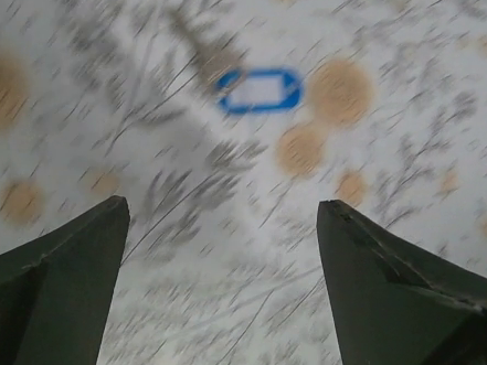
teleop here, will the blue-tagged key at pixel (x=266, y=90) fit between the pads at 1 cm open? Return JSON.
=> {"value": false}
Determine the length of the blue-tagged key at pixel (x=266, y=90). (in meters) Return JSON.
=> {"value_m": 0.041}
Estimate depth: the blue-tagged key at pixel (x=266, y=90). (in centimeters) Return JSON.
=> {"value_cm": 23.1}
